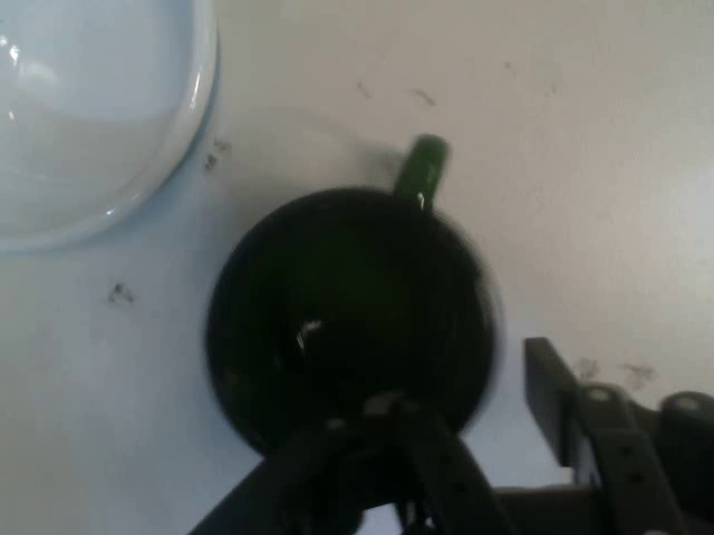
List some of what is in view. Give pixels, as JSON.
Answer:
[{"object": "green mug", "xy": [351, 317]}]

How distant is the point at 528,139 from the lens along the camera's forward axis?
27.3 cm

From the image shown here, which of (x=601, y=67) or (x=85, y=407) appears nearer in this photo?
(x=601, y=67)

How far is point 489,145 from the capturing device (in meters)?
0.275

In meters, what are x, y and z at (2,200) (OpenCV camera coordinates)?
(-0.145, -0.027, 0.279)

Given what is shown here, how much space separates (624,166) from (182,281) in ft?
0.620

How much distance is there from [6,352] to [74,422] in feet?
0.145

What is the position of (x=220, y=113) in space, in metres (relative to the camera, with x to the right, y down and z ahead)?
(-0.059, -0.066, 0.288)

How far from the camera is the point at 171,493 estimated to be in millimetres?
298

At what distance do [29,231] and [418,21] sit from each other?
0.558 ft

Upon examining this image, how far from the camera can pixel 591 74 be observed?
269 millimetres

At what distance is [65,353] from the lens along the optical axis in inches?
11.87

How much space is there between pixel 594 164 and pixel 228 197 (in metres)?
0.151

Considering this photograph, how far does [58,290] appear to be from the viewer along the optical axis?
301 millimetres

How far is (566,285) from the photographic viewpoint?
27.4cm

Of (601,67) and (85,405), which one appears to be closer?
(601,67)

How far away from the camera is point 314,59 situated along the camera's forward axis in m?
0.282
